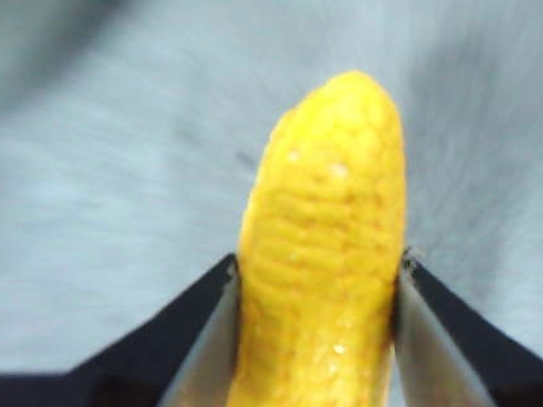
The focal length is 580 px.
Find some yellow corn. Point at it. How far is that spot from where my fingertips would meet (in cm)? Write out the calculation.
Where the fingertips would meet: at (328, 296), depth ≈ 12.3 cm
Yellow corn: at (322, 222), depth ≈ 11.0 cm
Ahead = object depth − fingertip depth = 11.0 − 12.3 = -1.3 cm
Right of the fingertips ≈ -0.1 cm
Down from the fingertips ≈ -1.7 cm
Total distance = √(ahead² + right² + down²) = √((-1.3)² + (-0.1)² + (-1.7)²) = 2.1 cm
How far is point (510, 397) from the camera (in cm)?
7.4
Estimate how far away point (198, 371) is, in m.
0.092
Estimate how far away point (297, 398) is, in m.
0.110
